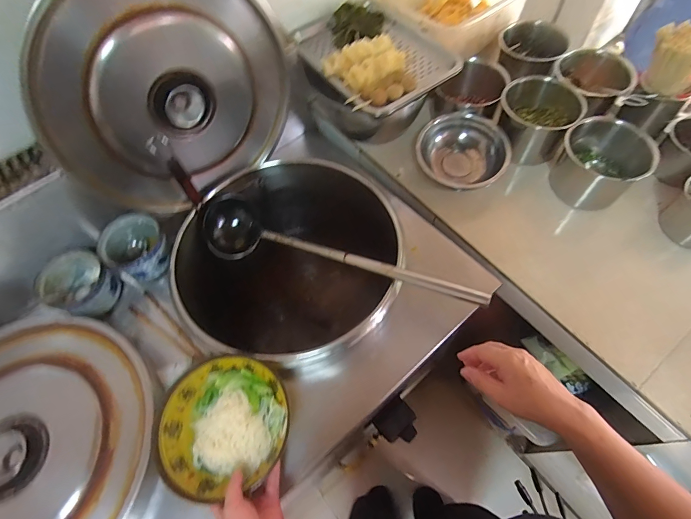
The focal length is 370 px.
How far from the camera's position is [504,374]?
44.3cm

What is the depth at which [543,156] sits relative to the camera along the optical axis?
883 mm

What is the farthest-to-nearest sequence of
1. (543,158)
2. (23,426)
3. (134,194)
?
(543,158) → (134,194) → (23,426)

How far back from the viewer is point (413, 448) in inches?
52.06

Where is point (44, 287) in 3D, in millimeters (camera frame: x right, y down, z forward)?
(-591, 55, 745)

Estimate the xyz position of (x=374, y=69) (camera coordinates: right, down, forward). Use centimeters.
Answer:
(6.1, -38.9, 76.2)

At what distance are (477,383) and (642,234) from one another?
62.0 centimetres

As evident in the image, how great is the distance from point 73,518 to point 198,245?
49.4 centimetres

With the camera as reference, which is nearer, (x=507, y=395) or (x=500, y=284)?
(x=507, y=395)

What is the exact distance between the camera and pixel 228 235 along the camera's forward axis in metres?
0.848

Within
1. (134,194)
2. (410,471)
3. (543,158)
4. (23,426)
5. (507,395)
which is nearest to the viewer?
(507,395)

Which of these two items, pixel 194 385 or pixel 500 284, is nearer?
pixel 194 385

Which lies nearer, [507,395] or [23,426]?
[507,395]

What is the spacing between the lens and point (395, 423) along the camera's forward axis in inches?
42.93

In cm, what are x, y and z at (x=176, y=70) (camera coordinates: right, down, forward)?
(-30.0, -33.5, 67.3)

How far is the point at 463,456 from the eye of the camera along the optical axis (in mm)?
1308

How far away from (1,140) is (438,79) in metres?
0.875

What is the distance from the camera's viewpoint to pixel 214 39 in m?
0.689

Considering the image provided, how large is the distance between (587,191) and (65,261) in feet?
3.660

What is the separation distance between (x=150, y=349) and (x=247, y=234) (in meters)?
0.312

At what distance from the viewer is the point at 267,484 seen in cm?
54.8

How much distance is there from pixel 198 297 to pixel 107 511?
370 mm

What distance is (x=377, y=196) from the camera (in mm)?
793
